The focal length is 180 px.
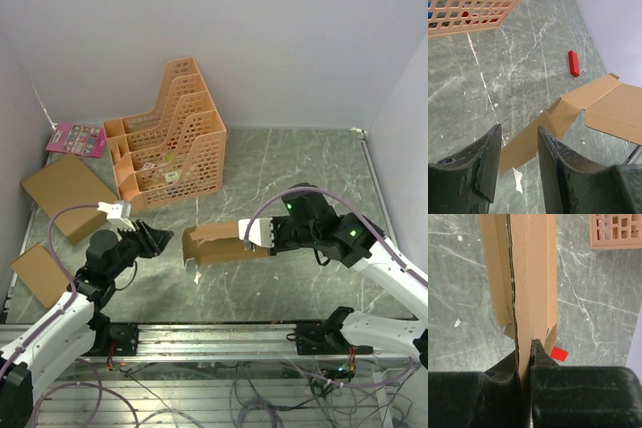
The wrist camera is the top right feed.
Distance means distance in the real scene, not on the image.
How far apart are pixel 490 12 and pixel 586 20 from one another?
64.9 centimetres

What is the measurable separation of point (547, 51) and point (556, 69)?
0.057 meters

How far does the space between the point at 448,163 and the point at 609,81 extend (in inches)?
12.21

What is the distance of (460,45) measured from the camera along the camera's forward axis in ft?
0.956

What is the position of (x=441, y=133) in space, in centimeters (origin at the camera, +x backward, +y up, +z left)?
(-22.3, -3.5, 12.5)

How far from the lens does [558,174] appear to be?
0.074m

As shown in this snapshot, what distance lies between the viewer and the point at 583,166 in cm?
6.9

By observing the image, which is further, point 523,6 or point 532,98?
point 523,6

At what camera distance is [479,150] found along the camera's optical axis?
90mm

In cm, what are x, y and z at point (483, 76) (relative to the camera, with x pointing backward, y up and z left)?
(-30.3, 5.3, 9.1)

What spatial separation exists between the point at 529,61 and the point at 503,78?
0.103 meters

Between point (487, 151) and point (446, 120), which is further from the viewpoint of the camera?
point (446, 120)

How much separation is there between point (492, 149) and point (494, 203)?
174 mm

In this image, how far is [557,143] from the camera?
0.346 ft

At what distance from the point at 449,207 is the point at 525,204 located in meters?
0.254

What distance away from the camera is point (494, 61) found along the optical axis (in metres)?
0.333

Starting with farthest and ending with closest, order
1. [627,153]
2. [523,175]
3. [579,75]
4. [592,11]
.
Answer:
[592,11] → [627,153] → [579,75] → [523,175]

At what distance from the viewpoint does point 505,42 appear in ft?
1.228

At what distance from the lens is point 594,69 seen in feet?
2.184

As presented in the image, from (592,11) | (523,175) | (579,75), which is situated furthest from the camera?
(592,11)

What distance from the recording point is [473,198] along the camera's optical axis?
7.7 centimetres

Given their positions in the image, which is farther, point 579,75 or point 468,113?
point 579,75

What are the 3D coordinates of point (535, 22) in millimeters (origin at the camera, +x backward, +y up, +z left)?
(-490, 237, -1)
